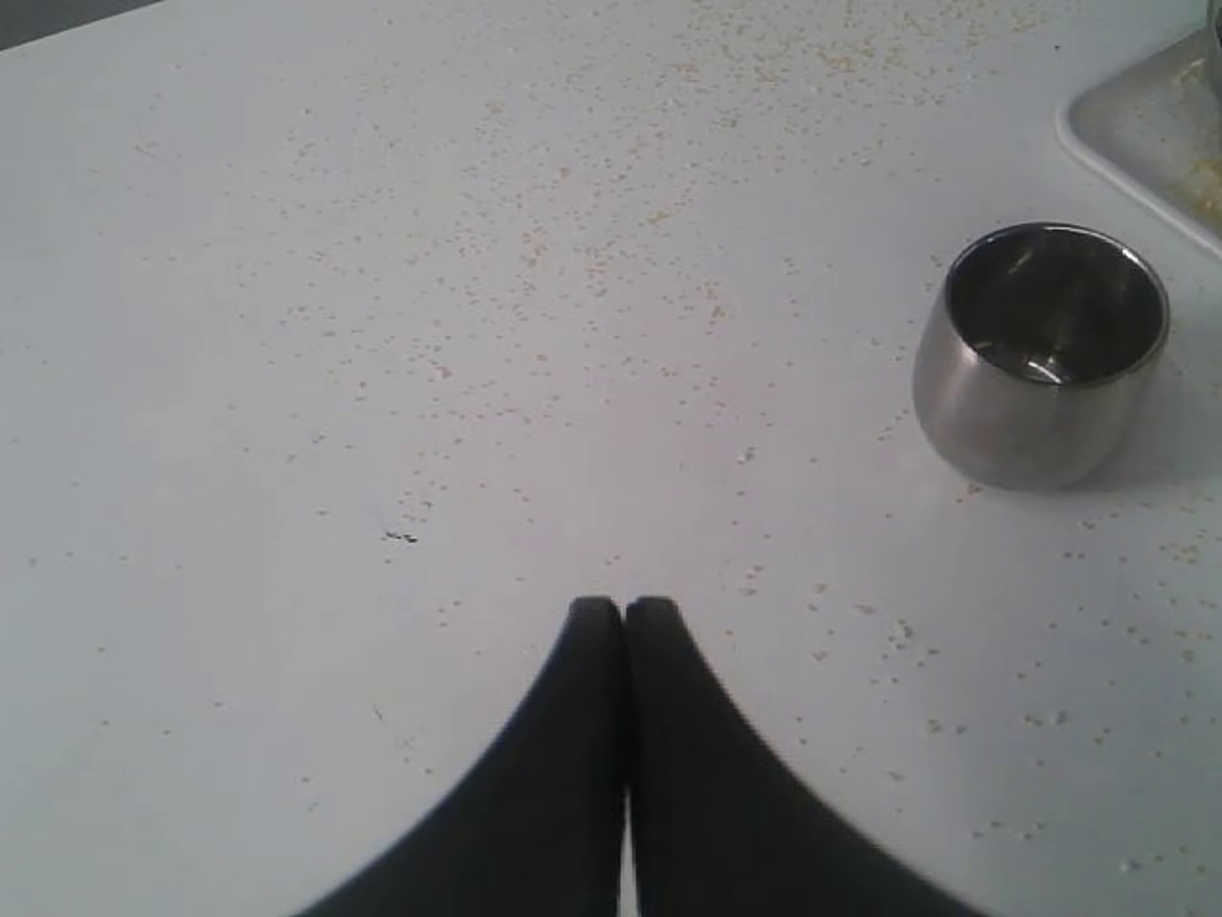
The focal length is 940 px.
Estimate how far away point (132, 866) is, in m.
0.32
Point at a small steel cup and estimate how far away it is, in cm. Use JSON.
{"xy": [1045, 333], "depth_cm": 34.1}
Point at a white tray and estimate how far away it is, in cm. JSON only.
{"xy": [1142, 128], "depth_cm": 42.8}
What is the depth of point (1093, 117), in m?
0.43
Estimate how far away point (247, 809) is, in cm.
32.3
